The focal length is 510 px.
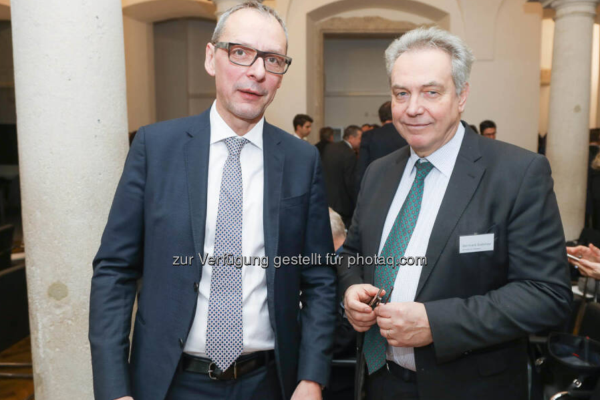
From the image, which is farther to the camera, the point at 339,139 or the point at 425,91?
the point at 339,139

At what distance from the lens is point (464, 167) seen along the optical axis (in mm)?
1506

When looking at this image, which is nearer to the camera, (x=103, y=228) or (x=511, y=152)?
(x=511, y=152)

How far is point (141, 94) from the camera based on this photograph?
912cm

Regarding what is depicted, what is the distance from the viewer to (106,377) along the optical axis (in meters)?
1.32

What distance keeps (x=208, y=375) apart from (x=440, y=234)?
2.50ft

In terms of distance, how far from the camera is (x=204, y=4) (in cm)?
878

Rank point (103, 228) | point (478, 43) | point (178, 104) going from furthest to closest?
point (178, 104)
point (478, 43)
point (103, 228)

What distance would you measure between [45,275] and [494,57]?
332 inches

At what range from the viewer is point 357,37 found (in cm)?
1030

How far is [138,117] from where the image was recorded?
29.6 ft

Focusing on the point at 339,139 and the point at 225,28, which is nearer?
the point at 225,28

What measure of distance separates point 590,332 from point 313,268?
1830mm

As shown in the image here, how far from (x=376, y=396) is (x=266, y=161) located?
0.81 m

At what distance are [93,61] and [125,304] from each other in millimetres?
988

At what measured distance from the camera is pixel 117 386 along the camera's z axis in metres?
1.32

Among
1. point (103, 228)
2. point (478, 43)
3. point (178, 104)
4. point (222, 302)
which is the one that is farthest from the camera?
point (178, 104)

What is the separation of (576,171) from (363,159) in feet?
9.23

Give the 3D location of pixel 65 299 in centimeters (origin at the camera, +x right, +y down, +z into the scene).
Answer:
(-91, 38, 198)

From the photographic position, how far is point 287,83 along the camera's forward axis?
8.48 metres

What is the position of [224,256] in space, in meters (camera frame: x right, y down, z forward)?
(-0.21, 0.16, 1.42)

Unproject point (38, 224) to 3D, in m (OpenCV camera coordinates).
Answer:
(-1.00, 0.09, 1.96)

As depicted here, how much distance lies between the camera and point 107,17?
76.3 inches
